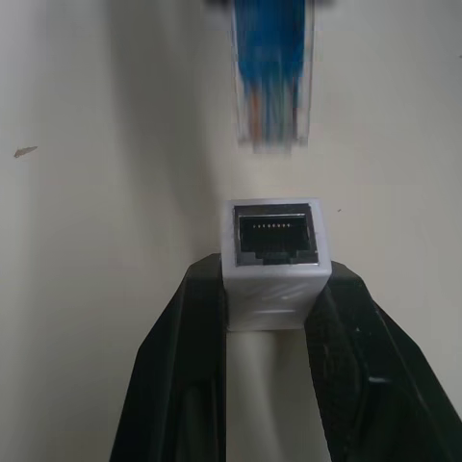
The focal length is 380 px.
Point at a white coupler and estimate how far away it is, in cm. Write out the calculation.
Position in the image: (274, 260)
Edges: (222, 266), (330, 262)
Apparent span = √((330 - 222)² + (266 - 262)²) = 108 px
Physical span ≈ 2.1 cm
Distance = focal length × physical span / apparent span = 380 × 2.1 / 108 = 7.4 cm
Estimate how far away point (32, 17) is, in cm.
13.6
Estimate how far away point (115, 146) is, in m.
0.118
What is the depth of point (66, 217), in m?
0.106
